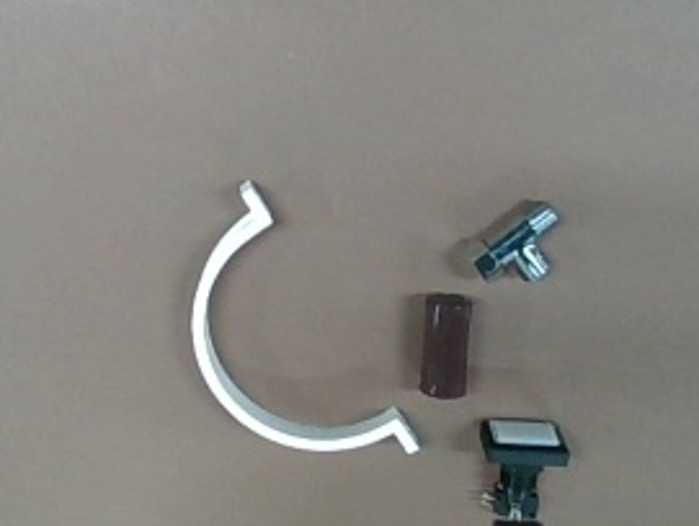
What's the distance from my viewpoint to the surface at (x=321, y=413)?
66.2 cm

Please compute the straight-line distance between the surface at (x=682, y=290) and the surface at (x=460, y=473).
18.4 cm

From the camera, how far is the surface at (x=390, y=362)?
65.6 cm

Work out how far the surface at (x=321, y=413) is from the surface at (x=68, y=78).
27.0 cm

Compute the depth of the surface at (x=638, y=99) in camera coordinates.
62.4 cm

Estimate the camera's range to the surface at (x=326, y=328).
64.9 cm

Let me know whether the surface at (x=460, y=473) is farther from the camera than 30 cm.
yes

